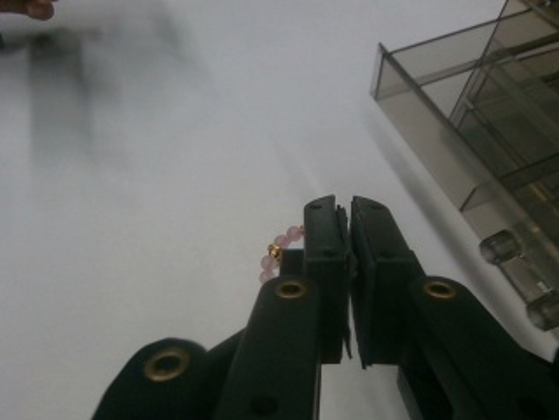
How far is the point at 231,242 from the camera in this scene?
22.7cm

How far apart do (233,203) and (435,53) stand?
0.464 ft

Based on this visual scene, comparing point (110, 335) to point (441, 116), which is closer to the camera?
point (441, 116)

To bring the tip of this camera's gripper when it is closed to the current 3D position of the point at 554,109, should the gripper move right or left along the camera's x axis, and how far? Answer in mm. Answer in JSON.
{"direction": "right", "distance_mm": 120}

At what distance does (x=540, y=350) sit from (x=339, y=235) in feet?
0.56

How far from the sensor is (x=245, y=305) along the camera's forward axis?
0.676 feet

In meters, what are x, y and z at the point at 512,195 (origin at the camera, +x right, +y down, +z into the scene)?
(0.079, -0.005, 0.122)

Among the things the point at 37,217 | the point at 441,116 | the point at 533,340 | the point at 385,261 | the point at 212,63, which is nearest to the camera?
the point at 385,261

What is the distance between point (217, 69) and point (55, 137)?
0.13 m

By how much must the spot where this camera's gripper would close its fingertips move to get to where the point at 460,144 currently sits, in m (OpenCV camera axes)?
(0.051, -0.031, 0.025)

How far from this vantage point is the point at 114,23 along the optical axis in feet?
1.14

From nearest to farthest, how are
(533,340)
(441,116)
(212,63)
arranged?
(441,116), (533,340), (212,63)

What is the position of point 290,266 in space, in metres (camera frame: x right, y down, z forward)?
(0.003, 0.013, 0.086)

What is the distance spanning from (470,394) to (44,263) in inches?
9.32

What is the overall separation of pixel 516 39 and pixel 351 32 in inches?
7.05

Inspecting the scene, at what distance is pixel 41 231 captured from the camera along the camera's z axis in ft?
0.77

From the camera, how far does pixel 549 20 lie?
165mm

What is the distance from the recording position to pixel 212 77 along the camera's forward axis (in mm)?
306

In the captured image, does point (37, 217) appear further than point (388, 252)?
Yes

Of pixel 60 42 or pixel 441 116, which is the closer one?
pixel 441 116

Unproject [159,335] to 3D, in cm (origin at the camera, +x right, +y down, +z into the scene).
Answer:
(-6.1, 6.4, 19.9)

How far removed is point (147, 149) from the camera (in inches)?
10.51

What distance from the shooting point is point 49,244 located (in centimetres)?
23.0

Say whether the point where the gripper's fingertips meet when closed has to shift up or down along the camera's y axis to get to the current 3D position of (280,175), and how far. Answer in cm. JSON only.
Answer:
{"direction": "up", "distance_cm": 2.9}

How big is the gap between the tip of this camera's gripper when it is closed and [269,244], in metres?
0.12

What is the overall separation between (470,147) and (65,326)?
0.21m

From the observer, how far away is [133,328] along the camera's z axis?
0.662 feet
